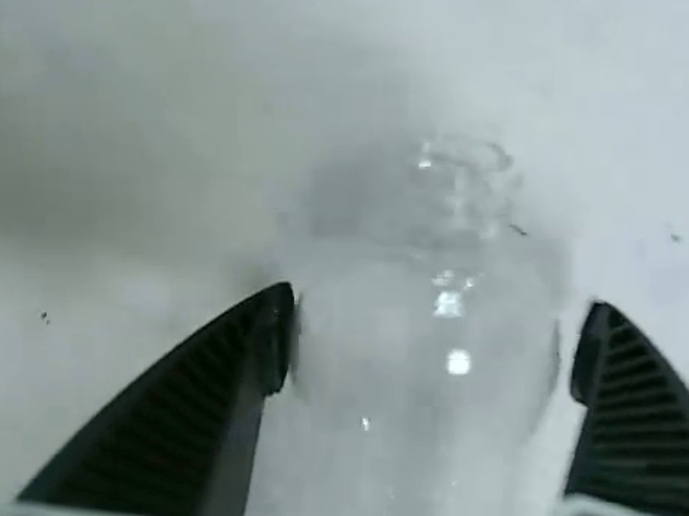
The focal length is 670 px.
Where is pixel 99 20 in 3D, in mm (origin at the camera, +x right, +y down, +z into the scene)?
(-41, -40, 113)

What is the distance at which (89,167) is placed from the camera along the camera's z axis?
0.124m

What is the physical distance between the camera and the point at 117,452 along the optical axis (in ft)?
0.304

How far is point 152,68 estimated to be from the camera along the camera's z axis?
116 mm

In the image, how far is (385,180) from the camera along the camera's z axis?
0.126 metres

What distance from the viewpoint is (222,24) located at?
0.369 feet

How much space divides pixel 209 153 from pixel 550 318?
0.242ft

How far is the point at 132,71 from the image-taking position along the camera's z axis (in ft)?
0.382

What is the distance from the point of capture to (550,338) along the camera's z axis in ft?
0.451

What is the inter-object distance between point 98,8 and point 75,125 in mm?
21

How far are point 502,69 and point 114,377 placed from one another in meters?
0.100

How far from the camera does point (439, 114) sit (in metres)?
0.120

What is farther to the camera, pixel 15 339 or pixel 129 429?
pixel 15 339

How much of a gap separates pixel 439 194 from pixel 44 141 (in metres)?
0.073

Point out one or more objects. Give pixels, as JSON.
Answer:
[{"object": "uncapped clear bottle", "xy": [448, 360]}]

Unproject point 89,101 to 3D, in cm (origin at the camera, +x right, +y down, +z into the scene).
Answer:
(-4.5, -2.8, 11.9)
